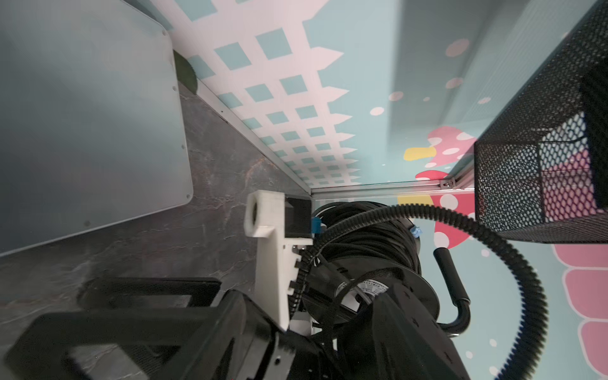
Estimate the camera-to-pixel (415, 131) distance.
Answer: about 39.1 cm
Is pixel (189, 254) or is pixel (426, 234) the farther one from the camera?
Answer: pixel (426, 234)
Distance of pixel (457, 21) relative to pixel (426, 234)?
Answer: about 55.4 cm
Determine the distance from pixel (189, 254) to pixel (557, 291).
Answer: about 81.3 cm
